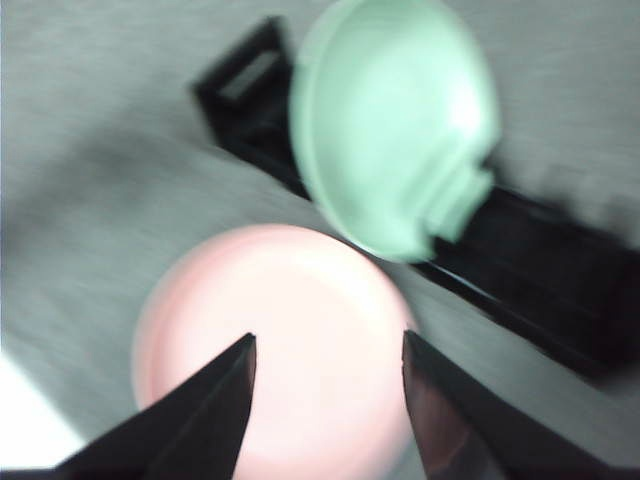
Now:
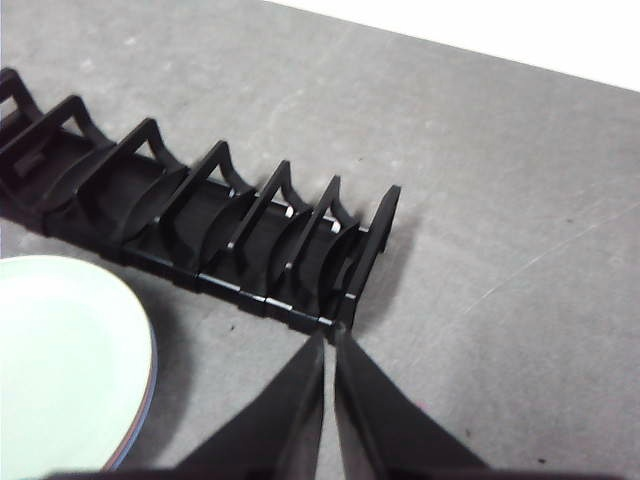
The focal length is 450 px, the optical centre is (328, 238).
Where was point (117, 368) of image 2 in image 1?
[372, 354]
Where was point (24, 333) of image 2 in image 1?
[290, 298]
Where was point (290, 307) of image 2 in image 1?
[551, 335]
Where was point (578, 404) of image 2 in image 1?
out of view
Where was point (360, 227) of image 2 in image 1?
[637, 250]
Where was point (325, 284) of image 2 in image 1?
[589, 317]
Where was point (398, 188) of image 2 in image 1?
out of view
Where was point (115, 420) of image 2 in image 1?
[372, 406]
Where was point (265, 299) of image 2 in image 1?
[522, 318]
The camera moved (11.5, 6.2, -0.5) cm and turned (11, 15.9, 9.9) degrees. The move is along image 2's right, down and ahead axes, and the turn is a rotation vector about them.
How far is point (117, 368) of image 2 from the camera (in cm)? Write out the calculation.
Same point in image 1: (372, 354)
Lens distortion: small
Without the rotation = (372, 354) rotated by (-11, -15.9, -9.9) degrees = (274, 454)
Parallax in x = 274 − 117 = 157 px
Pixels from centre = 274 − 328 = -54 px
Depth = (focal length × move right − pixels from centre × move ahead) / parallax = (450 × 11.5 − (-54) × (-0.5)) / 157 = (5175 − 27) / 157 = 5148 / 157 = 32.8 cm
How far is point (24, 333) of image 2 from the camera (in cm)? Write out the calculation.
Same point in image 1: (290, 298)
Lens distortion: small
Without the rotation = (290, 298) rotated by (-11, -15.9, -9.9) degrees = (173, 414)
Parallax in x = 173 − 24 = 149 px
Pixels from centre = 173 − 328 = -155 px
Depth = (focal length × move right − pixels from centre × move ahead) / parallax = (450 × 11.5 − (-155) × (-0.5)) / 149 = (5175 − 77.5) / 149 = 5097.5 / 149 = 34.2 cm
